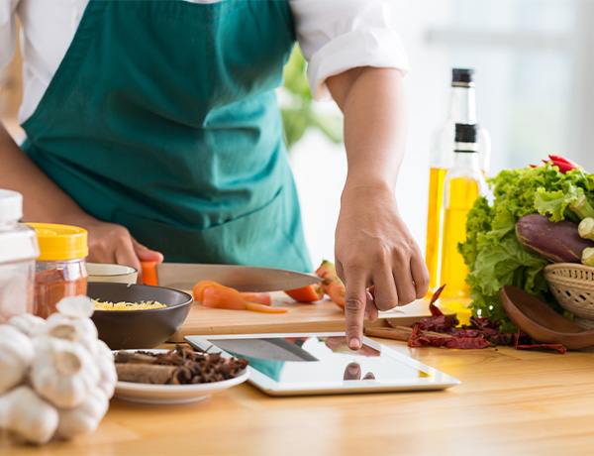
Work out how far the black bowl is from the camera's viewpoint. Round it. 126 cm
How much distance separates the camera from the glass spice jar at column 58, row 266? Round it. 120 cm
Measure the olive oil bottle at column 446, row 162 to the cinnamon stick at column 398, row 333, straight line. Round it. 42 cm
In terms of depth, which comes first from the camera: the white tablet or the olive oil bottle at column 446, row 162? The white tablet
Are the camera and the white plate separated by more than 200 cm? Return a boolean. False
Distance from camera: which is greater, the surface at column 534, row 286 or the surface at column 14, row 381? The surface at column 534, row 286
